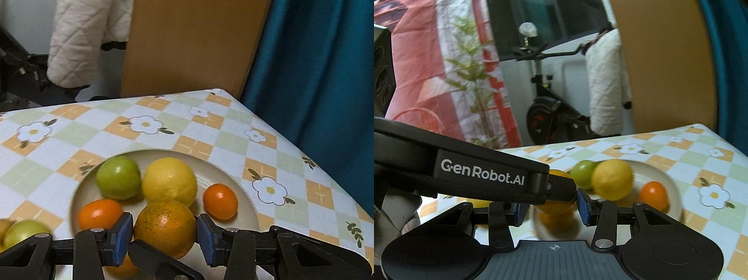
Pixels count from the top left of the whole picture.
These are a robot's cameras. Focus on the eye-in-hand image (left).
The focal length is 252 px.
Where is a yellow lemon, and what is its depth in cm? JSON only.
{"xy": [170, 186], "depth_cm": 23.5}
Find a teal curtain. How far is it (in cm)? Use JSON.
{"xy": [354, 50], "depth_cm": 35.9}
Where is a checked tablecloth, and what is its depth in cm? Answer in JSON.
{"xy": [2, 168], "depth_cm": 27.9}
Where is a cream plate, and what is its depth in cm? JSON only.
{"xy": [247, 201], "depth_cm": 27.4}
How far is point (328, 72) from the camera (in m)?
0.440
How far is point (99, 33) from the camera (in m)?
0.662
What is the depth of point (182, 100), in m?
0.505
